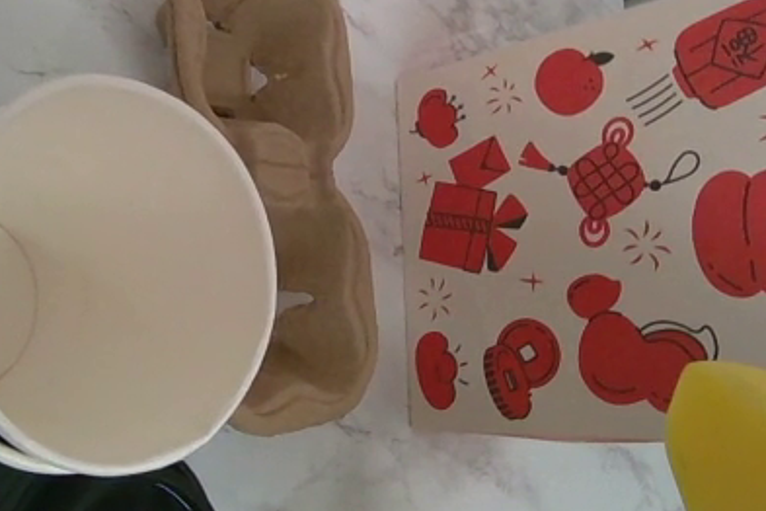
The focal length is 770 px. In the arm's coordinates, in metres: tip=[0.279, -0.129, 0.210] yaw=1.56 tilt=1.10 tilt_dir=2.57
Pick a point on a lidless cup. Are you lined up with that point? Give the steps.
Lidless cup: at (98, 268)
Where the gripper would land if lowered straight down: (7, 400)
Error right in the picture ≈ 0.059 m
Error up in the picture ≈ 0.043 m
Picture right, in the arm's axes = (cos(yaw), sin(yaw)) = (cos(1.56), sin(1.56)) = (0.011, 1.000)
Picture up, in the arm's axes = (-sin(yaw), cos(yaw)) = (-1.000, 0.011)
Move = error right × picture right + error up × picture up = 0.059 × (0.011, 1.000) + 0.043 × (-1.000, 0.011) = (-0.042, 0.059) m
Goal = tip + move = (0.279, -0.129) + (-0.042, 0.059) = (0.237, -0.070) m
Distance to move = √((-0.042)² + 0.059²) = 0.072 m
Lined up (within 0.02 m)? 0.072 ≥ 0.02, so no
